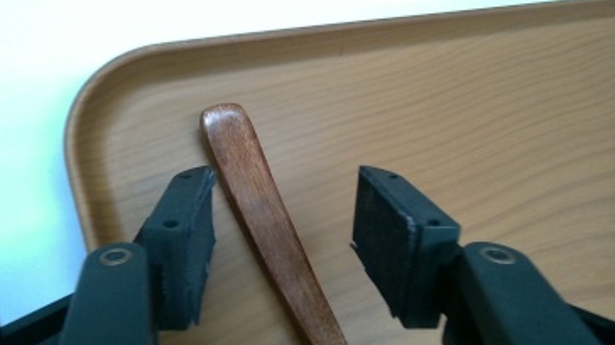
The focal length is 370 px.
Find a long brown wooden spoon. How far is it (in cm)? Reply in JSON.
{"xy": [250, 190], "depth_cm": 11.3}
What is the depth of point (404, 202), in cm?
8.2
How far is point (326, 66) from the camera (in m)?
0.143
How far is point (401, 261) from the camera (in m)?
0.079
